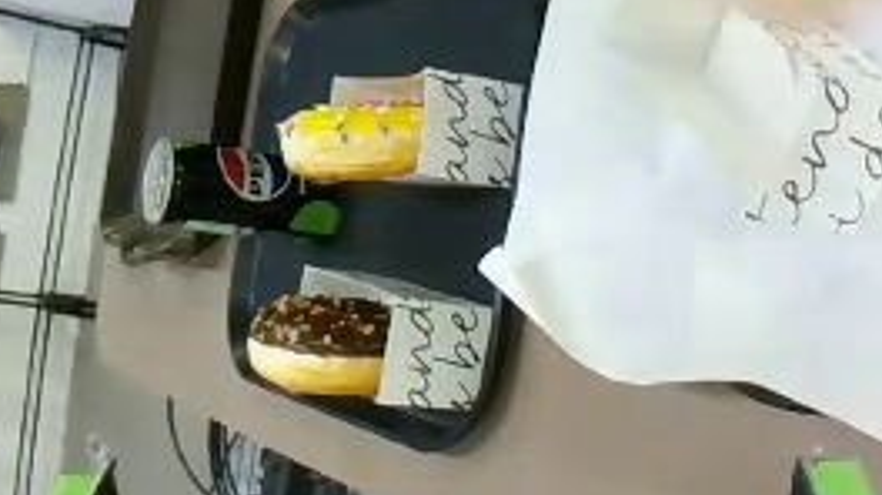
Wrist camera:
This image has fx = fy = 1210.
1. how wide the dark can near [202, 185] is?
approximately 47 millimeters
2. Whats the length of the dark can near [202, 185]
approximately 119 millimeters
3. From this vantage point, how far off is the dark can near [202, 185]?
approximately 681 millimeters
